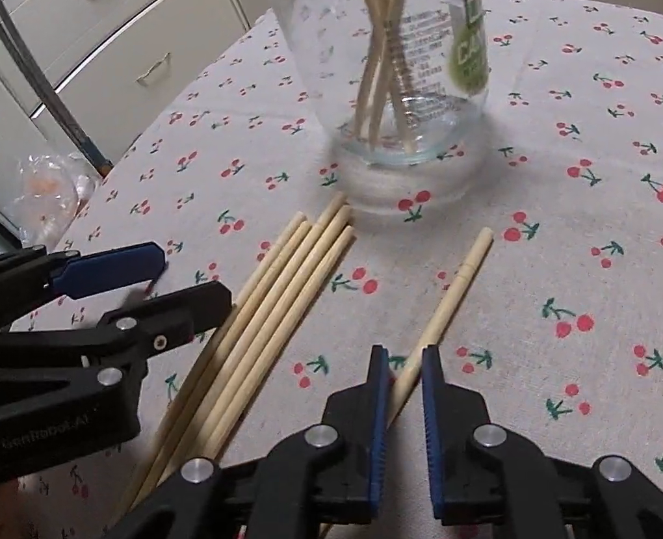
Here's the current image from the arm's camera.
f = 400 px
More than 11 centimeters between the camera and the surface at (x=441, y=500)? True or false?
False.
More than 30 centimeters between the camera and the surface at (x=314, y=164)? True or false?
False.
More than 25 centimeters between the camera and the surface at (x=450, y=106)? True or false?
False.
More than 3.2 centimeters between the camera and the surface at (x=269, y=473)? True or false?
True.
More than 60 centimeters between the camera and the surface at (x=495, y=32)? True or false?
False.
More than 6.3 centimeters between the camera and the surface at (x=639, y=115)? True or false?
True.
